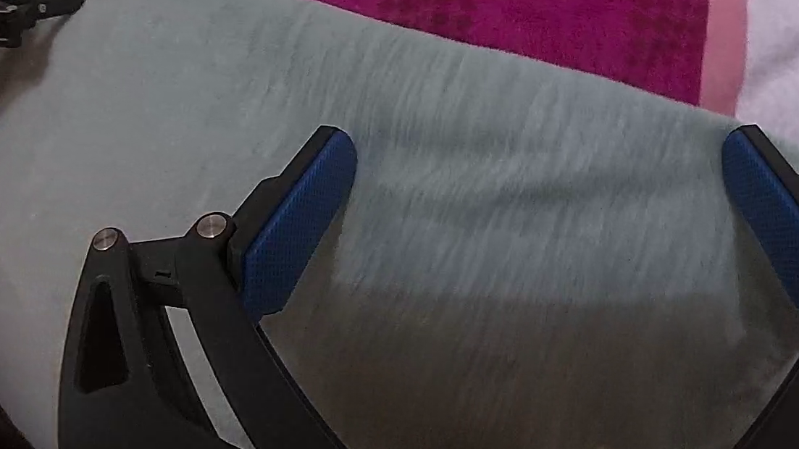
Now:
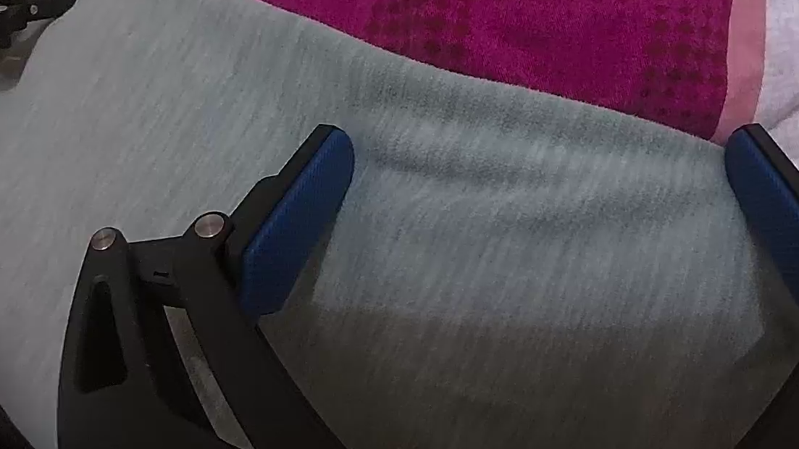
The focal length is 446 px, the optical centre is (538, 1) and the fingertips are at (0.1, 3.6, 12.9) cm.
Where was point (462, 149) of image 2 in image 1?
[465, 121]
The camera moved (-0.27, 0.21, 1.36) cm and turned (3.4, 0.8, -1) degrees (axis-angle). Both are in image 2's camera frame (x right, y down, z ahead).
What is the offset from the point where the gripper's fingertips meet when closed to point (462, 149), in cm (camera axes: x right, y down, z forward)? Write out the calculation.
Match in image 1: (465, 121)
Lens distortion: small
With the camera's turn undone = (465, 121) rotated by (-3.4, -0.8, 1) degrees = (455, 149)
Parallax in x = 455 - 462 = -7 px, too small to triangulate
Depth by eye ~ 8.9 cm
Right of the camera ~ -1.6 cm
Down from the camera ~ 3.1 cm
From the fingertips = (right, down, depth) - fingertips = (-1.6, 3.1, 8.9) - (0.1, 3.6, 12.9) = (-1.7, -0.5, -4.0) cm
Between the fingers? maybe
